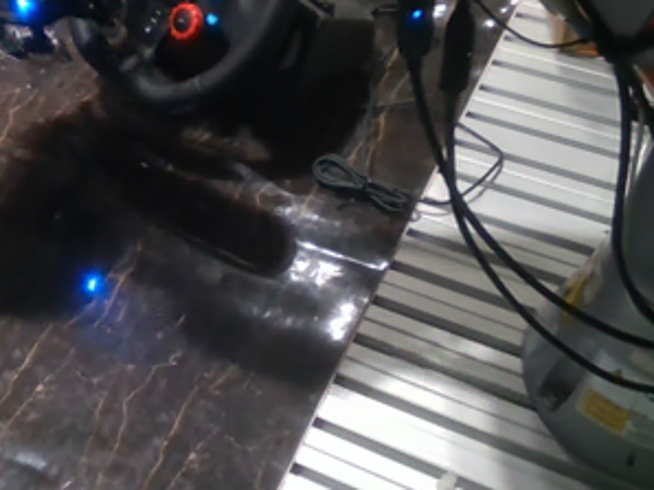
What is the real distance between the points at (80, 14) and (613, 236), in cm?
51.1
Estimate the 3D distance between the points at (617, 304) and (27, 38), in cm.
59.2
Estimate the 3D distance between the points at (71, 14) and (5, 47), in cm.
7.6
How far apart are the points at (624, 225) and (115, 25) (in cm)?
52.1
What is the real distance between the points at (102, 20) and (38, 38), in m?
0.063
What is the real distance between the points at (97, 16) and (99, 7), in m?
0.013
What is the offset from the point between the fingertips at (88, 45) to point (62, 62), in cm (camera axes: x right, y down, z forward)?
-2.6, 1.8, -0.4
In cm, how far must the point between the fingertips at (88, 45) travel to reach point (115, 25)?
4.4
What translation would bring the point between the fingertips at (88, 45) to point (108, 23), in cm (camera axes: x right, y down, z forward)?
2.4, -1.6, -3.6
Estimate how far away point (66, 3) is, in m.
0.927
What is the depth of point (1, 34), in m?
0.946
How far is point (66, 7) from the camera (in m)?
0.923
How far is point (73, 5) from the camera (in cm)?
93.2
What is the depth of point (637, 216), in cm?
67.9
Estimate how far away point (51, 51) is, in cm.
99.3
